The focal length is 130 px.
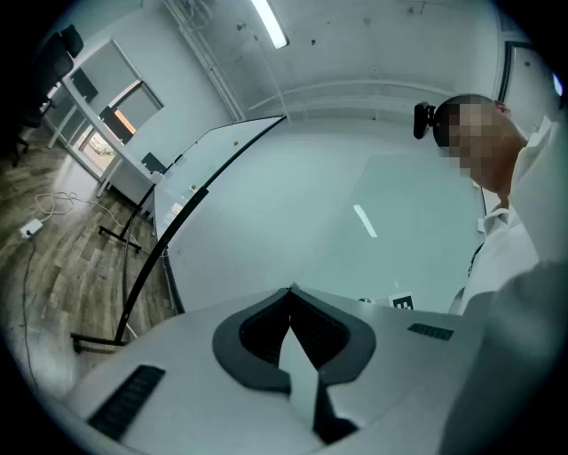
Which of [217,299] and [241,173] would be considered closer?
[217,299]

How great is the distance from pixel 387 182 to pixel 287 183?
90.1 cm

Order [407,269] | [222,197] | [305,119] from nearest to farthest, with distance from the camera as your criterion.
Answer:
[407,269]
[222,197]
[305,119]

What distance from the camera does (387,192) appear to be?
2.811ft

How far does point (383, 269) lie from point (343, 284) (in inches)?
9.86

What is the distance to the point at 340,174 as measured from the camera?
44.28 inches

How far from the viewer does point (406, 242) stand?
25.51 inches

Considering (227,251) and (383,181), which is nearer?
(383,181)

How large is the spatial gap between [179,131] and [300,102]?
7.522 feet

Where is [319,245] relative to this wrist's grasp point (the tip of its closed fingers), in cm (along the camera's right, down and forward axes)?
(21.9, 8.9, 75.7)

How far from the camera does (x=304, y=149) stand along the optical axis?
155.6 cm

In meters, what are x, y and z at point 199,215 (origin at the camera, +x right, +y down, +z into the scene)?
(-1.202, -0.121, 1.675)

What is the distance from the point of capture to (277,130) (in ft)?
7.492

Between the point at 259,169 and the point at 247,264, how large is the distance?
1244 mm

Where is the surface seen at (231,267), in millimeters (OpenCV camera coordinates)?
(-452, 355, 1038)

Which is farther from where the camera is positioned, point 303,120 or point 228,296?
point 303,120

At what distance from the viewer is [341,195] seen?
39.55 inches

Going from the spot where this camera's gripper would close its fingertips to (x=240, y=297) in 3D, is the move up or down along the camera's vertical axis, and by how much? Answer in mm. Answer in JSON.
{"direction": "down", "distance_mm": 468}

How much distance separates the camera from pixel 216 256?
115.8cm

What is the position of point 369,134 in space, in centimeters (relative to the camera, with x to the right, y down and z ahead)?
(102.9, -110.1, 130.7)

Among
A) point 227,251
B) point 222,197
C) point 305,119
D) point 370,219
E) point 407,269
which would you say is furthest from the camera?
point 305,119

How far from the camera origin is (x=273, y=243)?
101.1 centimetres

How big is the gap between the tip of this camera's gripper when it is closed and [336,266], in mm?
742

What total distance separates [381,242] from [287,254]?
0.613 m

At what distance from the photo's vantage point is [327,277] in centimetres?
74.5

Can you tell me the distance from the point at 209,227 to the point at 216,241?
27.6 cm

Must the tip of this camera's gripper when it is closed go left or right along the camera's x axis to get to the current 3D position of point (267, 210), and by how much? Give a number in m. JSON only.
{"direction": "left", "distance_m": 0.176}
